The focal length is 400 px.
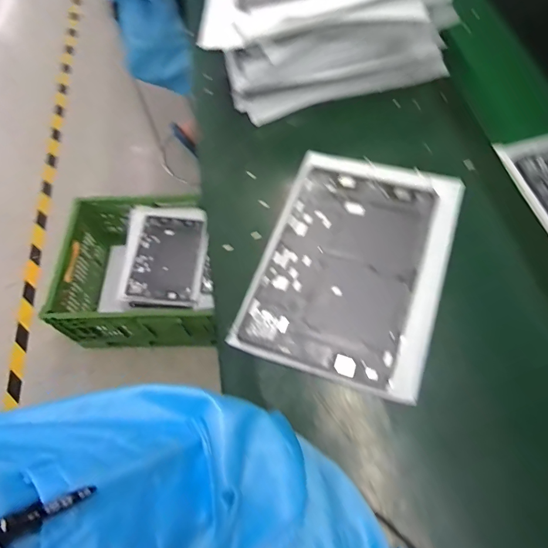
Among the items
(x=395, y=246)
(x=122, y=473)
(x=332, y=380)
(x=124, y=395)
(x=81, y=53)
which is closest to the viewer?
(x=122, y=473)

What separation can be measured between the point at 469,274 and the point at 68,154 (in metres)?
1.67

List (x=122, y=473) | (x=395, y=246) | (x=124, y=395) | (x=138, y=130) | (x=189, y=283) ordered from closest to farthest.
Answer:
(x=122, y=473) → (x=124, y=395) → (x=395, y=246) → (x=189, y=283) → (x=138, y=130)

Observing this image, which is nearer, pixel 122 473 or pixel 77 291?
pixel 122 473

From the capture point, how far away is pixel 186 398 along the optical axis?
29.2cm

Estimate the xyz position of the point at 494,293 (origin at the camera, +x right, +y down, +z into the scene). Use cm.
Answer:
(29.8, 2.6, 54.4)

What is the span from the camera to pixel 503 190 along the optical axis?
579mm

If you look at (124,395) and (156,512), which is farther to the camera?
(124,395)

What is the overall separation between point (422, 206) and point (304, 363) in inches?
9.40

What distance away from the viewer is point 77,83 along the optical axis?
1.86 meters

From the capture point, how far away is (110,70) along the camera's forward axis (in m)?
1.75

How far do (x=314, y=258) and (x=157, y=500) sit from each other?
30.5 cm

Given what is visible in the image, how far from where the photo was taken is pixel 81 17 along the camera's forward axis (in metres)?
2.18

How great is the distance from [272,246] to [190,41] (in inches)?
30.23

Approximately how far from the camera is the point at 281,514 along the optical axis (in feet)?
0.92

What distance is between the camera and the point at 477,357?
19.83 inches

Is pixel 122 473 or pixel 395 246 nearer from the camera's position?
pixel 122 473

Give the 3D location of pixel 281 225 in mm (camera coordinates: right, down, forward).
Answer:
(9, -61, 501)

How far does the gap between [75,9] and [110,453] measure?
8.910 ft

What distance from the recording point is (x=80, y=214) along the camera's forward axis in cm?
121.9

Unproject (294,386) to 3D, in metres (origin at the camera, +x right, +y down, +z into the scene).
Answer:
(0.021, 0.117, 0.419)

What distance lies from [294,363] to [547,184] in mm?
381

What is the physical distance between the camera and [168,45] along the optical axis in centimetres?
102.0
